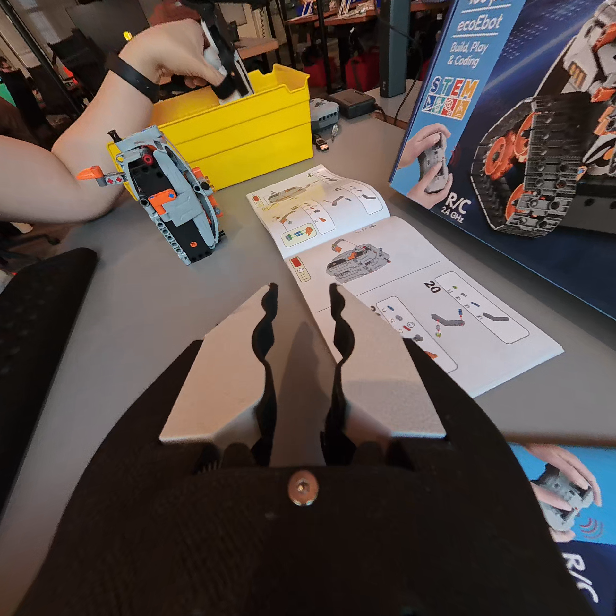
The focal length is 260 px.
Between the spot at (224, 413) and the spot at (74, 204), the more distant from the lens is the spot at (74, 204).
Out of the spot at (267, 548) and the spot at (309, 57), closest to the camera is the spot at (267, 548).
The range from the camera to the spot at (237, 364) is 0.08 m.
In camera coordinates, the spot at (297, 380) has a depth of 0.18 m.
From the viewpoint of this photo, the spot at (41, 113) is 2.45 m away.
From the spot at (297, 380) to the spot at (267, 548) it is 0.14 m.
